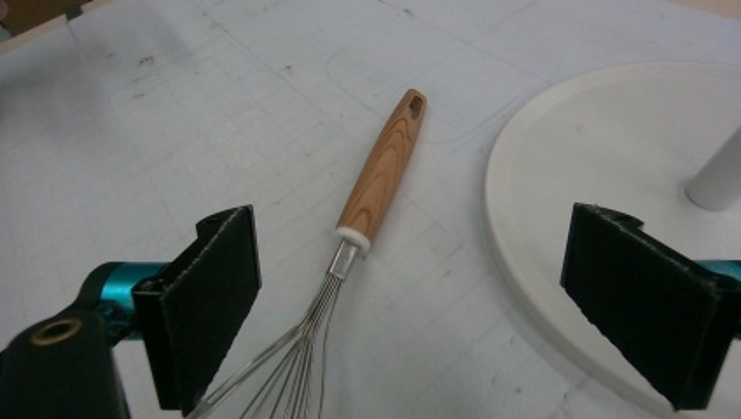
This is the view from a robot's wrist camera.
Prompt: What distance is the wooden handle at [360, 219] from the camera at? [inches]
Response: 7.6 inches

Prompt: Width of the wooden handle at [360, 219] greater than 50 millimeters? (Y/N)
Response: N

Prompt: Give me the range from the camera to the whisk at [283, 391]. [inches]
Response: 6.7 inches

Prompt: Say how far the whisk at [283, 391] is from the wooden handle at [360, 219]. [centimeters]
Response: 8.8 centimeters

